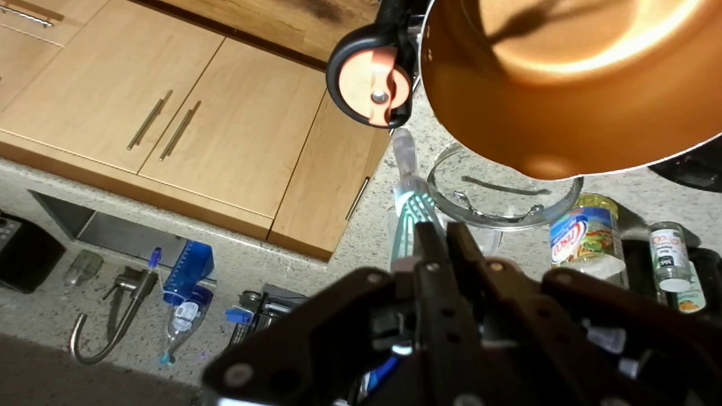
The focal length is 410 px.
(1) 11 centimetres — is the orange-topped side handle near (369,85) closer than that to the camera?
Solution: Nope
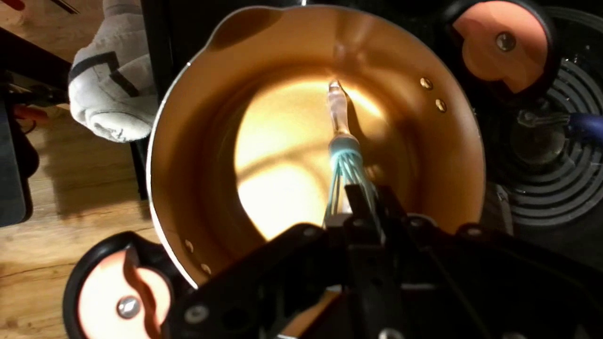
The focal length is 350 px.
(2) 55 centimetres — is the orange-lined pot near (283,43) closer than that to the camera?
Solution: Yep
